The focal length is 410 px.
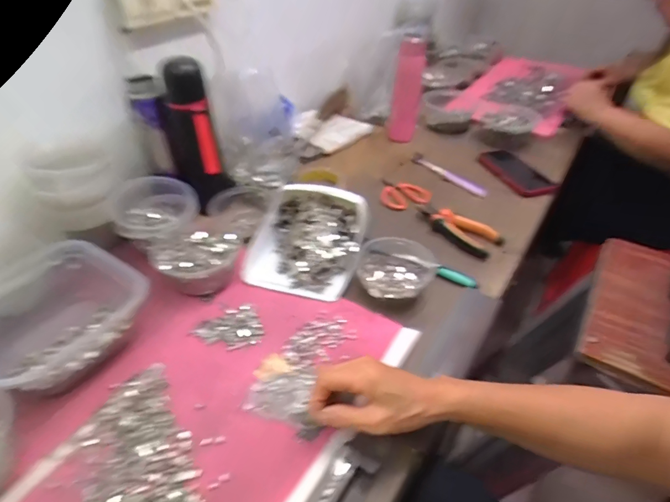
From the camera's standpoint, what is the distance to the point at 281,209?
654mm

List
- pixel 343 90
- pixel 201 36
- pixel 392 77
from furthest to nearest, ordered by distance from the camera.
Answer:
pixel 343 90 > pixel 392 77 > pixel 201 36

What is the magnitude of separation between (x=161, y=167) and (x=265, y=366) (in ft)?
1.345

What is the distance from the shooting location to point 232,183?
28.70 inches

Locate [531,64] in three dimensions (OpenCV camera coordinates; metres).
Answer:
(0.627, -0.594, 1.308)

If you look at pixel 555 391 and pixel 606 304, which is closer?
pixel 555 391

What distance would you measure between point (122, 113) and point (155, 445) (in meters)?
0.493

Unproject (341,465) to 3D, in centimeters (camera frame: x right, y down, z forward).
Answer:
(0.6, 19.8, 37.9)

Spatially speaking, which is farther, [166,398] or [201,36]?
[201,36]

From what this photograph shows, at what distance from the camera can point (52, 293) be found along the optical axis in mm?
561

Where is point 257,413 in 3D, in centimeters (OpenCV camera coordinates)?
(-8.3, 17.4, 43.7)

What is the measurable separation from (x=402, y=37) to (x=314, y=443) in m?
0.771

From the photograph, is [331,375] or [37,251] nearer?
[331,375]

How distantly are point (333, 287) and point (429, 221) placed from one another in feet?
0.755

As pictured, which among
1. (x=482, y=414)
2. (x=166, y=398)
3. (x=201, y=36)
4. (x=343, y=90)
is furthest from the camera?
(x=343, y=90)

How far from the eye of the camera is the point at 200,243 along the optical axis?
589 millimetres

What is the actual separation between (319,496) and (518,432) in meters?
0.194

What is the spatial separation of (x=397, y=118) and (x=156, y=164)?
1.910ft

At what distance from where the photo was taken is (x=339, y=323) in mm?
526

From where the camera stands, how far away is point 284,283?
1.896ft

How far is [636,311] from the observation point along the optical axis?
0.608 meters

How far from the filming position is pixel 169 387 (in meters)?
0.461

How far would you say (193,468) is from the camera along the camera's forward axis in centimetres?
39.4
